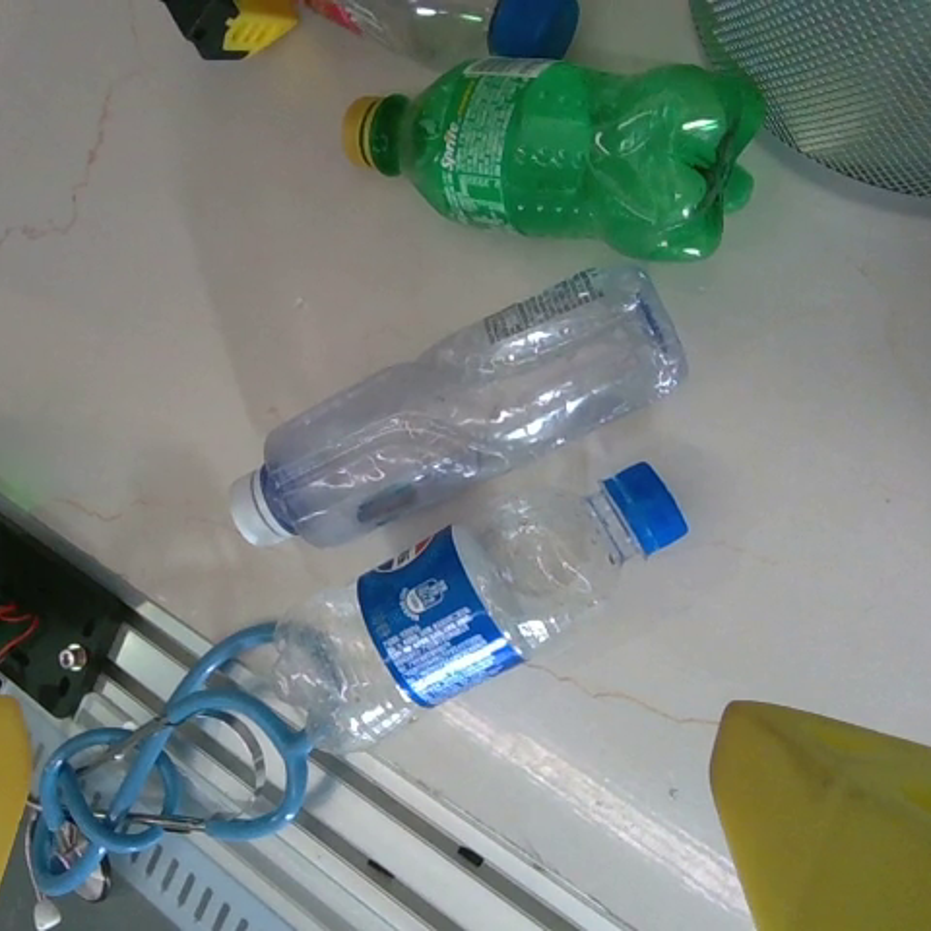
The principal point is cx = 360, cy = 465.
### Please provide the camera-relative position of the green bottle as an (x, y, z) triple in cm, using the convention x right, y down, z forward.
(5.6, -10.8, 25.7)

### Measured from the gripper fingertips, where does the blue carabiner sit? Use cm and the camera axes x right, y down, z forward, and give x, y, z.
(-14.4, 16.0, 26.4)

